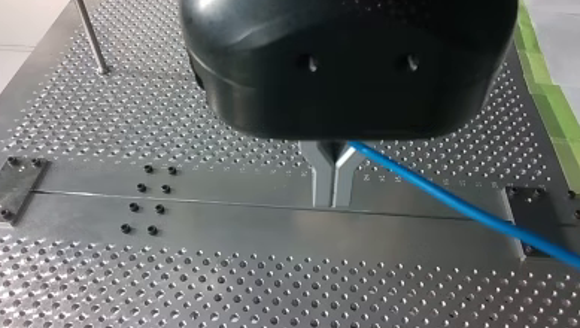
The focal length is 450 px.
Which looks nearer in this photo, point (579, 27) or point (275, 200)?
point (275, 200)

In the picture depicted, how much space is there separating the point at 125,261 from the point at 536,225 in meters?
0.464

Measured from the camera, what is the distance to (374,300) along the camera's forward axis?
463 millimetres

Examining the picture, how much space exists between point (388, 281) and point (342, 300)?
55mm

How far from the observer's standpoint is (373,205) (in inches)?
21.43

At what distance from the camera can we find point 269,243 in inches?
19.98

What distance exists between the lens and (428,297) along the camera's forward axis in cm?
46.8

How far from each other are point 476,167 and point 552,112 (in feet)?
0.574

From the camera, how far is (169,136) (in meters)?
0.619

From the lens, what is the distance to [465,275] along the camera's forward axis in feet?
1.583

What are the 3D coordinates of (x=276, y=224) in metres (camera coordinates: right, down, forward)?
(-0.016, 0.070, 0.525)

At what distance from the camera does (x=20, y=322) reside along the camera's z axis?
446 millimetres

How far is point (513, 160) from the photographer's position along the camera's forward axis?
1.946 feet

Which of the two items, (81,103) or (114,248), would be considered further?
(81,103)

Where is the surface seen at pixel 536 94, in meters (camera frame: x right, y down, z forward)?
(0.371, -0.104, 0.681)

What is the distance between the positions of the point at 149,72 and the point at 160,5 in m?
0.198

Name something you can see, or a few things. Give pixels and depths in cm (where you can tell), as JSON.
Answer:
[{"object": "thin blue cable", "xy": [454, 200]}, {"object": "perforated metal table", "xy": [125, 294], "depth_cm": 46.7}]

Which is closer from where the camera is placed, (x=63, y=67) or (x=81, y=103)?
(x=81, y=103)
